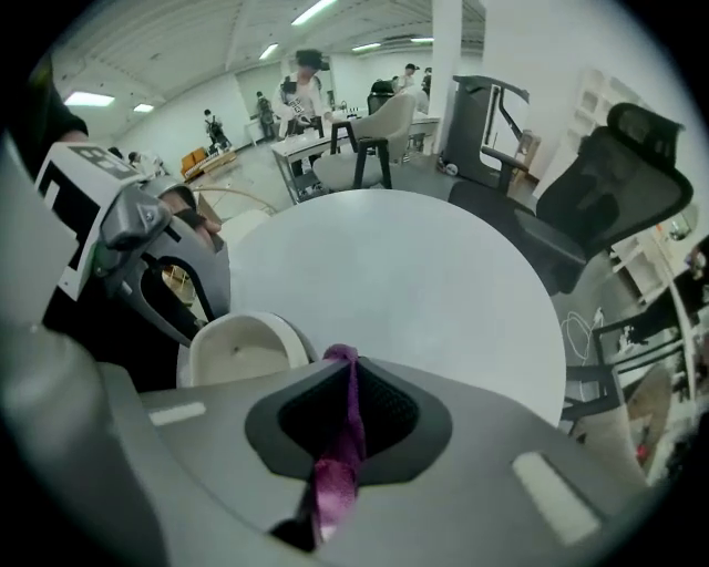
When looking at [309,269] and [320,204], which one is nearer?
[309,269]

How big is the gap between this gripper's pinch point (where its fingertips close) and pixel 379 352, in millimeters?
59

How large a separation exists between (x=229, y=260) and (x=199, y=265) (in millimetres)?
154

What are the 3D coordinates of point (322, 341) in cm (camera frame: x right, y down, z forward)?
(-3.1, 6.6, 16.5)

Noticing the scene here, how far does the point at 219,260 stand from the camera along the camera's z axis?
13.2cm

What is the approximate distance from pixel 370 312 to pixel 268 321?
103 millimetres

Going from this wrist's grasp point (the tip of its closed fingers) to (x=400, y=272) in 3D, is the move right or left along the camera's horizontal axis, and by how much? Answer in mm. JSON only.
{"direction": "right", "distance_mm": 62}

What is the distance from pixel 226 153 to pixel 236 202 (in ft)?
8.187

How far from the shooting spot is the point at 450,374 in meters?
0.131

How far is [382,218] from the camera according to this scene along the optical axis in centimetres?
24.2

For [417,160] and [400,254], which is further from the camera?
[417,160]

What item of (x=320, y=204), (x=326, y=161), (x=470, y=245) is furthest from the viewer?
(x=326, y=161)

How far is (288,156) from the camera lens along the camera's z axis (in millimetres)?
1052

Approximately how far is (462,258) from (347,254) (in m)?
0.149

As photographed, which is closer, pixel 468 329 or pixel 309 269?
pixel 468 329

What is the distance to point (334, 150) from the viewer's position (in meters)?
0.937

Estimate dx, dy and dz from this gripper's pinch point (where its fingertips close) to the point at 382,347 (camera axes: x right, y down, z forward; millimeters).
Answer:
(35, 15, 48)

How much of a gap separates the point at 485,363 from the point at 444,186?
1885 mm

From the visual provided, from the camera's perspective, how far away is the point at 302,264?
218 mm

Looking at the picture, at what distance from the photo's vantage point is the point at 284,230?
0.258 m

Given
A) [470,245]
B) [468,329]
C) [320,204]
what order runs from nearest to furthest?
[468,329] < [470,245] < [320,204]

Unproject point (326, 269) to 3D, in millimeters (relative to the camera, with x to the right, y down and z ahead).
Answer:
(-34, -9, 209)

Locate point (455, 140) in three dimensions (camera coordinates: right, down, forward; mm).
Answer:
(1053, -1412, 1282)

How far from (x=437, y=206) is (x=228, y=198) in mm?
3180

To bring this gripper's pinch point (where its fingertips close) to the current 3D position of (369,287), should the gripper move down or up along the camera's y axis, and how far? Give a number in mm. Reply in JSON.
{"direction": "up", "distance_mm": 41}

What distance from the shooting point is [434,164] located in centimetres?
175.2

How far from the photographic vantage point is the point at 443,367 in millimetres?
136
